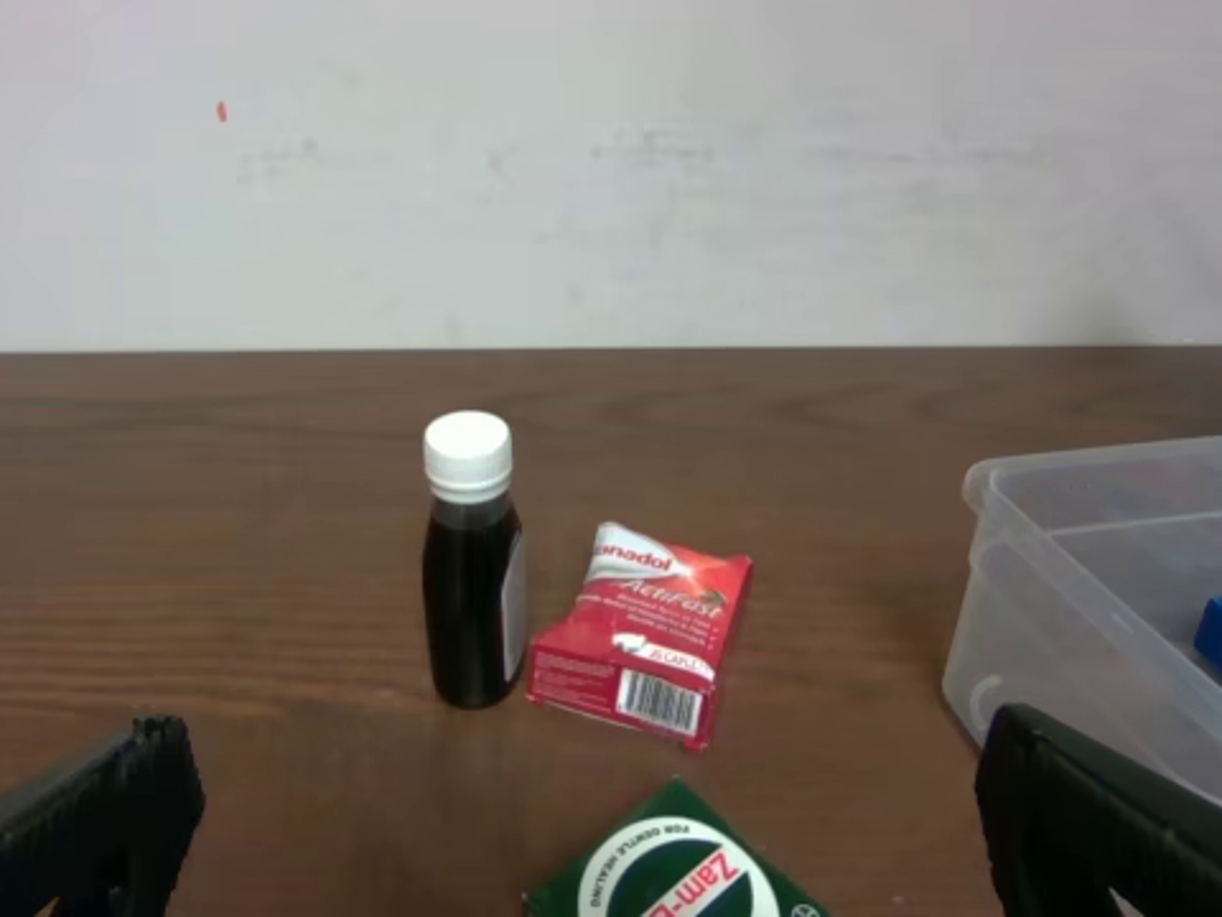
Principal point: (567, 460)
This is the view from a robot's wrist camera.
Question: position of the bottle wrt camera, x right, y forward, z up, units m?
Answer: (-0.032, 0.283, -0.024)

